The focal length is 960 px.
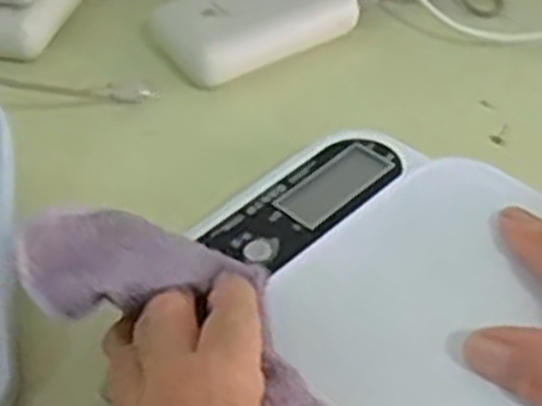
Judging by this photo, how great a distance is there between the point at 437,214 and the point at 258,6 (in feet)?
0.60

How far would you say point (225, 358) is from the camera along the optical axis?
286mm

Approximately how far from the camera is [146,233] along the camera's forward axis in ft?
1.19

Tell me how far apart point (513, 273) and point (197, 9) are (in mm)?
240

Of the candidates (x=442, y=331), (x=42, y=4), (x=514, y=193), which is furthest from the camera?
(x=42, y=4)

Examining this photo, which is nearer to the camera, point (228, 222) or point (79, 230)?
point (79, 230)

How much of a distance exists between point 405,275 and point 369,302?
0.067 feet

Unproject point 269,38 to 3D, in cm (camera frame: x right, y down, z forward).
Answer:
(-0.1, -8.6, 50.2)

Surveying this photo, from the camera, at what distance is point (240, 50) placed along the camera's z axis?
1.634 ft

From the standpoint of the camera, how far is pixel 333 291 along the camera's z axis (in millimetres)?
353

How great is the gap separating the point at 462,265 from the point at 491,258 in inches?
0.46

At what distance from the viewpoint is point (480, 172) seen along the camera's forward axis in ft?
1.31

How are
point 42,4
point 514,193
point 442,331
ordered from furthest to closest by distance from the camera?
point 42,4, point 514,193, point 442,331

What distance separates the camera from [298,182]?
0.42 metres

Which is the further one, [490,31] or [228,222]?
[490,31]

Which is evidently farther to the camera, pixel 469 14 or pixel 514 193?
pixel 469 14

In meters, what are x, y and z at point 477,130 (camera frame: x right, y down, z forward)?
(0.102, -0.036, 0.475)

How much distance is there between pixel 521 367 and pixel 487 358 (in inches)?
0.50

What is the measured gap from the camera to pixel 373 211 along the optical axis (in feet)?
1.27

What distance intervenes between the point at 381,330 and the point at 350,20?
0.23 metres

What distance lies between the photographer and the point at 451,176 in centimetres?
39.9

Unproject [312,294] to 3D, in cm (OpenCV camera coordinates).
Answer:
(1.5, 3.4, 35.2)

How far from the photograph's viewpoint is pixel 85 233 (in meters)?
0.36
